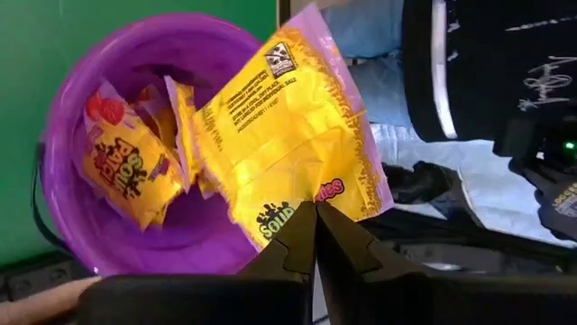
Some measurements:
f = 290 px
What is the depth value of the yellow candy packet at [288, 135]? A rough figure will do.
approximately 111 mm
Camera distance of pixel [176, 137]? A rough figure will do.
approximately 209 mm
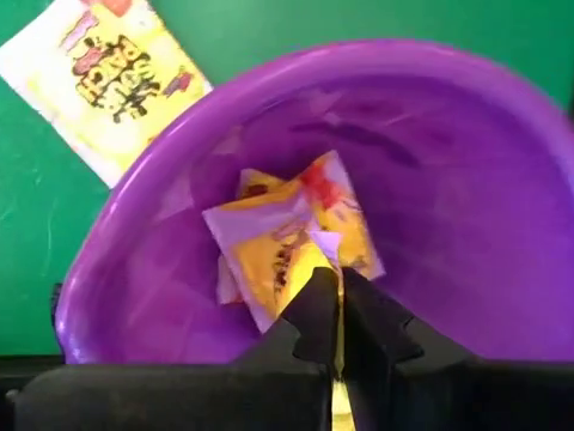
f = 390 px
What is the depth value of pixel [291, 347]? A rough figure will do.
approximately 62 mm
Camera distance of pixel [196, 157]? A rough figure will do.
approximately 95 mm
